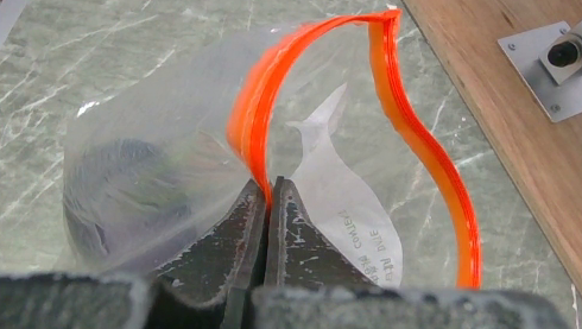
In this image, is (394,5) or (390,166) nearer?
(390,166)

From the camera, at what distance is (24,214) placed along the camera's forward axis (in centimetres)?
36.3

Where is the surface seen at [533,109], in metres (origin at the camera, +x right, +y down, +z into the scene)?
(0.231, -0.052, 0.480)

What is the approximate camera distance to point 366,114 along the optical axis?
45.4cm

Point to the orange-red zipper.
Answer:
(261, 96)

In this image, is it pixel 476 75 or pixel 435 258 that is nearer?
pixel 435 258

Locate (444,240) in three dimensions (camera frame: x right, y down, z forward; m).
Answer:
(0.125, 0.061, 0.421)

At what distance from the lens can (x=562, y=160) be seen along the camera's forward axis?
0.463 meters

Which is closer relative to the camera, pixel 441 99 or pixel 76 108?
pixel 76 108

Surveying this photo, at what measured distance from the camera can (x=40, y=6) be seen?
1.414ft

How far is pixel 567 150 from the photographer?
46.9 cm

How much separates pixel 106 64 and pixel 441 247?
0.313 meters

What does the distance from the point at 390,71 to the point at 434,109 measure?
299mm

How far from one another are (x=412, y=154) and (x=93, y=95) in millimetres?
272

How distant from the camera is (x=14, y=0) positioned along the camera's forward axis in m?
0.438

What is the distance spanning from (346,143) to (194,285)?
1.210 feet

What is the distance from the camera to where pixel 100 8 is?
44.1cm

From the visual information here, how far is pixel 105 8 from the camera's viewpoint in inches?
17.42
